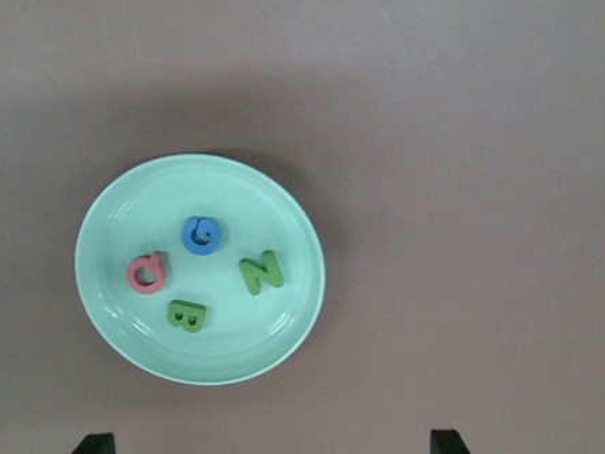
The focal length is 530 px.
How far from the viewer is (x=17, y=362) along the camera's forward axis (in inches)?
18.82

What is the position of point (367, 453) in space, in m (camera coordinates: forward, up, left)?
(0.499, -0.217, -0.062)

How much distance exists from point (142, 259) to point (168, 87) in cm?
13.7

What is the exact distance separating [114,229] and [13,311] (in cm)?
13.1

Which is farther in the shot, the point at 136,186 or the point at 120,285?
the point at 120,285

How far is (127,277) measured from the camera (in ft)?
1.433

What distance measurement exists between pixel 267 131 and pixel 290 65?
2.04 inches

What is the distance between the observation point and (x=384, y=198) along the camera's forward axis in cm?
42.7

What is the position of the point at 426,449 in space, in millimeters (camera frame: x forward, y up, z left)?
(497, -212, -119)

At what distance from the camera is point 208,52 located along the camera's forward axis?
0.399 m

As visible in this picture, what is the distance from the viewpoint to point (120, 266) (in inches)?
17.32

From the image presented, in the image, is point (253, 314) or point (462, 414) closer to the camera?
point (253, 314)

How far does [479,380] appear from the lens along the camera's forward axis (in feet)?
1.554

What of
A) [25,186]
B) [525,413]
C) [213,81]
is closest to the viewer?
[213,81]

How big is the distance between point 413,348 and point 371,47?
254mm

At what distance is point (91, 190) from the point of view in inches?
16.95

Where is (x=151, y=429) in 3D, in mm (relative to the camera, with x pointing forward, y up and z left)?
(496, -192, 143)

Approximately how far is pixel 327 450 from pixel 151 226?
0.878ft

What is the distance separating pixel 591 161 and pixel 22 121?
1.462 ft

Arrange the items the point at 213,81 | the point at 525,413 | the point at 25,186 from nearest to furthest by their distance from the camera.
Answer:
the point at 213,81
the point at 25,186
the point at 525,413

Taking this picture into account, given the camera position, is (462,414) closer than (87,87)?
No

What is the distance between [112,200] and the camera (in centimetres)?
41.0

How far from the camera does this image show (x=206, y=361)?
0.457 meters
